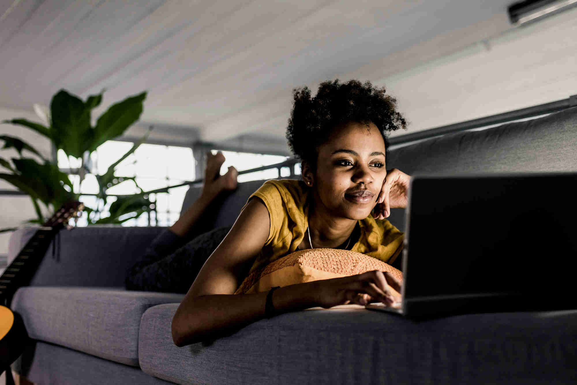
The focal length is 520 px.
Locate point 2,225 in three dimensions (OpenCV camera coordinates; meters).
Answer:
(-4.07, 0.47, 7.42)

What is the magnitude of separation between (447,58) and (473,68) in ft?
1.65

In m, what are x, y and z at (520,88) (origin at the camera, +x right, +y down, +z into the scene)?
(2.80, -1.26, 6.30)

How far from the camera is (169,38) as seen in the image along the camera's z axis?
5.54 m

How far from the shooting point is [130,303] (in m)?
1.36

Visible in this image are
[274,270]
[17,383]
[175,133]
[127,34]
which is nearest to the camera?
[274,270]

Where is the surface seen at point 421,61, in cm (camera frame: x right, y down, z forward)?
(155, -153, 610)

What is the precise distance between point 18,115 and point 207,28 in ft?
13.4

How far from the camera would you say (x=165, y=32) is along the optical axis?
5.37 meters

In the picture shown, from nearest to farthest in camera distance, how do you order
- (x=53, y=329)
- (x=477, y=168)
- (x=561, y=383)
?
(x=561, y=383) < (x=477, y=168) < (x=53, y=329)

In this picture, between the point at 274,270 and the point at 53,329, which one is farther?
the point at 53,329

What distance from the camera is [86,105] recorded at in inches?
119

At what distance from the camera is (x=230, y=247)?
38.8 inches

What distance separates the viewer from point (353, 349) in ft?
2.26

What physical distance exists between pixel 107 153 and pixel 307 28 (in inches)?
189

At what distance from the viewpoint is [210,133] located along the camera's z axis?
935 cm

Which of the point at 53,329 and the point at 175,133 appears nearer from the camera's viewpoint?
the point at 53,329

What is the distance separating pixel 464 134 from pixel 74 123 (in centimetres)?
237

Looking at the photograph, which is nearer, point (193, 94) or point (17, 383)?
point (17, 383)

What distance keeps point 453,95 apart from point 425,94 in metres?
0.36

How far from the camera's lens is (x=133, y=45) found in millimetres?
5641

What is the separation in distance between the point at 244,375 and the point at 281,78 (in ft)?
20.8

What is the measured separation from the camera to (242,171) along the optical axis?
105 inches
